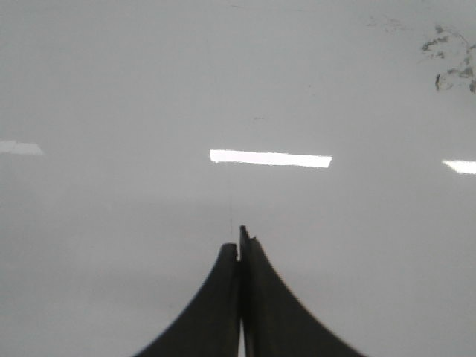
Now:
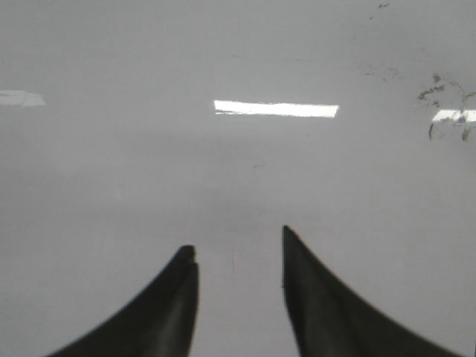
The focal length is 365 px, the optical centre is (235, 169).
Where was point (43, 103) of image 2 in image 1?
[36, 53]
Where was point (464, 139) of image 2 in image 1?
[472, 91]
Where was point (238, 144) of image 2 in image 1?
[238, 96]
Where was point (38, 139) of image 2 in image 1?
[27, 91]
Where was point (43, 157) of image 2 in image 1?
[31, 110]
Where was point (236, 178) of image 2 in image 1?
[235, 133]
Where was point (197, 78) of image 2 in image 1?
[196, 28]
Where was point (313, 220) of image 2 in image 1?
[319, 179]
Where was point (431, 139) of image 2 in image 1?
[438, 90]
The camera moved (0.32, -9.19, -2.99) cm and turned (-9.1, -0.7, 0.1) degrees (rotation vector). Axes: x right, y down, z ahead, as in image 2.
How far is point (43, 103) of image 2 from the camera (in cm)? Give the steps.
Match in image 1: (36, 53)
Lens distortion: small
With the camera's turn undone = (36, 53) rotated by (9.1, 0.7, -0.1) degrees = (28, -13)
Disparity in y = -13 - 103 = -116 px
Pixels from centre = -13 - 169 = -182 px
Depth = (focal length * move down - pixels from centre * move ahead) / disparity = (365 * (-9.19) - (-182) * (-2.99)) / (-116) = (-3354.35 - 544.18) / (-116) = -3898.53 / (-116) = 33.6 cm
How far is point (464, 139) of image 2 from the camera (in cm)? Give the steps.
Match in image 1: (472, 91)
Lens distortion: small
With the camera's turn undone = (472, 91) rotated by (9.1, 0.7, -0.1) degrees = (490, 26)
Disparity in y = 26 - 139 = -113 px
Pixels from centre = 26 - 169 = -143 px
Depth = (focal length * move down - pixels from centre * move ahead) / disparity = (365 * (-9.19) - (-143) * (-2.99)) / (-113) = (-3354.35 - 427.57) / (-113) = -3781.92 / (-113) = 33.5 cm
